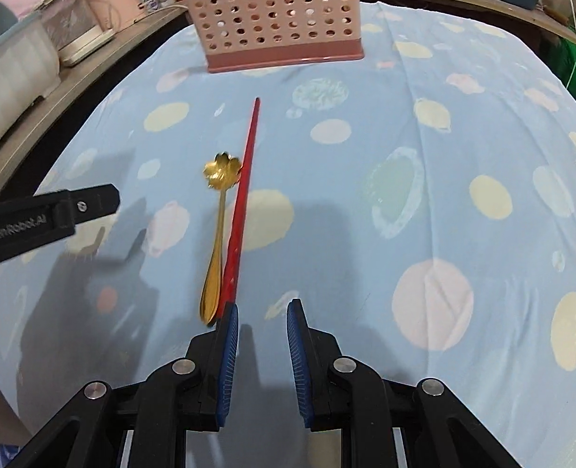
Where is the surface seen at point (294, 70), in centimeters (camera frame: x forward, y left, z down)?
(26.8, -1.0, -16.8)

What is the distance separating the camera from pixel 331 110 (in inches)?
8.82

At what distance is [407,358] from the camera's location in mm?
123

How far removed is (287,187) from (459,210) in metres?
0.111

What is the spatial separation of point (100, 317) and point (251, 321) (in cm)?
10.5

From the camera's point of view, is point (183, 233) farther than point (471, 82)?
No

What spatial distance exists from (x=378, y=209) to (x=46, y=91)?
2.018ft

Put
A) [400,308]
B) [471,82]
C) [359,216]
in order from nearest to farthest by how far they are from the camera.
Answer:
[400,308], [359,216], [471,82]

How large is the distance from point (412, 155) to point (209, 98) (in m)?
0.204

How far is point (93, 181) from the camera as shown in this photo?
9.29 inches

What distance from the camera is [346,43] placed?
0.264m

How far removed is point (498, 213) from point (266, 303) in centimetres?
15.5

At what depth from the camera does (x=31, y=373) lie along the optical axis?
137 millimetres

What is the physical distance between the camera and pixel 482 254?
141 millimetres

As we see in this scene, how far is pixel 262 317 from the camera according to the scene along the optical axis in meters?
0.145

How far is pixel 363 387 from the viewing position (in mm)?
69

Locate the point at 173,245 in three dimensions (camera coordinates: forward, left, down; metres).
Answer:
(0.179, 0.074, 0.008)

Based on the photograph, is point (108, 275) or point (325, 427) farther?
point (108, 275)

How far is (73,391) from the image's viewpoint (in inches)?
5.11

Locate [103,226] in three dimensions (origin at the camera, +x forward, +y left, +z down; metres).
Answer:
(0.200, 0.146, -0.006)

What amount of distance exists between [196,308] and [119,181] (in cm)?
15.2

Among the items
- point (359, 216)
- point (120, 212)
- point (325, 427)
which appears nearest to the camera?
point (325, 427)

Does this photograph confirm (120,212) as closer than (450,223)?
No
